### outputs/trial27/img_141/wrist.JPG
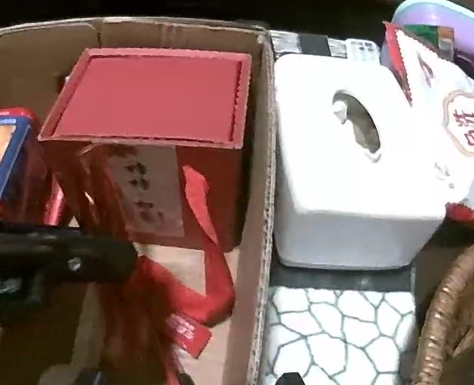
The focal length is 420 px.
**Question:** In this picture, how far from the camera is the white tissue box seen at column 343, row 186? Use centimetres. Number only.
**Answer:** 26.9

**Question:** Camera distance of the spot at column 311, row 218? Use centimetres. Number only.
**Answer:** 26.6

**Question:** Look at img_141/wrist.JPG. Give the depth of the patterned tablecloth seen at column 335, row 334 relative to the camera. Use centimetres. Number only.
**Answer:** 29.8

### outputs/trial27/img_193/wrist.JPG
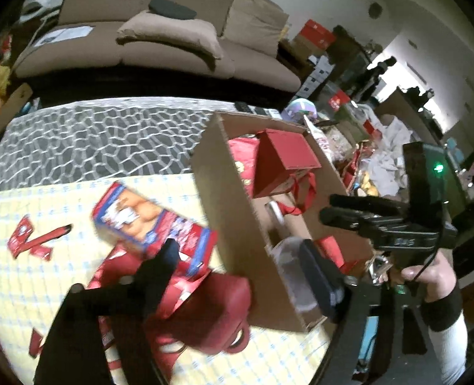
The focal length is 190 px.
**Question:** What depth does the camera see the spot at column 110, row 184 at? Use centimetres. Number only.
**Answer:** 27.8

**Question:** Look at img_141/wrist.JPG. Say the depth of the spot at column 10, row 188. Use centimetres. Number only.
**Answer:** 27.0

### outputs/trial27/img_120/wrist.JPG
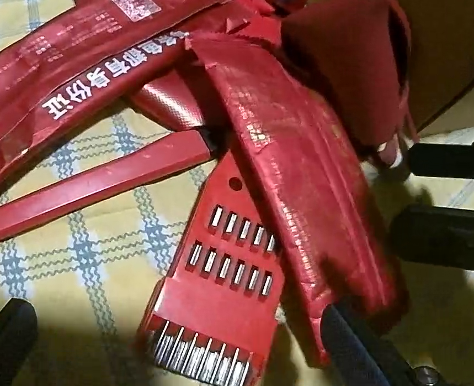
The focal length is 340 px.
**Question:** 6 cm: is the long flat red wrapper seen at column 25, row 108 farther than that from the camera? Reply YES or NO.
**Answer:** YES.

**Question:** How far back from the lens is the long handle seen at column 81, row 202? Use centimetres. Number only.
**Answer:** 11.8

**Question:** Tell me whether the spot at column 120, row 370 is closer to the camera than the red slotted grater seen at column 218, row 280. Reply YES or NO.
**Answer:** YES.

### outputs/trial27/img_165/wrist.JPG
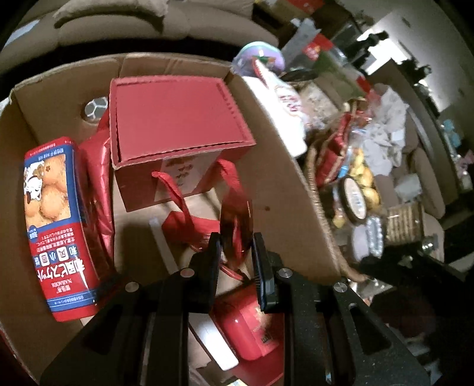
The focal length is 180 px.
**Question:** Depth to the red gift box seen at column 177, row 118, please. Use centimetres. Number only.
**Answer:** 13.5

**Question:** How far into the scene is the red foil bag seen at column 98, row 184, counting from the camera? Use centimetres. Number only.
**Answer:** 16.2

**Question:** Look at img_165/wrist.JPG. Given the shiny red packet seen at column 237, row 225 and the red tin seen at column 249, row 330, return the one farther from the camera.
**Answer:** red tin

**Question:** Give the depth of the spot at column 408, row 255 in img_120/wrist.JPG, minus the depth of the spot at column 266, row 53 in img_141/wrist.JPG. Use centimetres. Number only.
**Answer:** -15.9

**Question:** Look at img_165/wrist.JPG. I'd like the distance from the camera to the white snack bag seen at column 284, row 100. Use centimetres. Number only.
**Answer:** 35.7

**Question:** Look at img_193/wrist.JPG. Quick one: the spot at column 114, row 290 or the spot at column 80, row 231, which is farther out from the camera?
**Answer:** spot at column 80, row 231

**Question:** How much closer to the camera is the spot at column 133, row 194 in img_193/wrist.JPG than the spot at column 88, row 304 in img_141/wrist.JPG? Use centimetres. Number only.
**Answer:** 4.9

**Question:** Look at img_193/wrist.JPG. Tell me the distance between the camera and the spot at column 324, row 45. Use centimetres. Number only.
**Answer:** 143.7

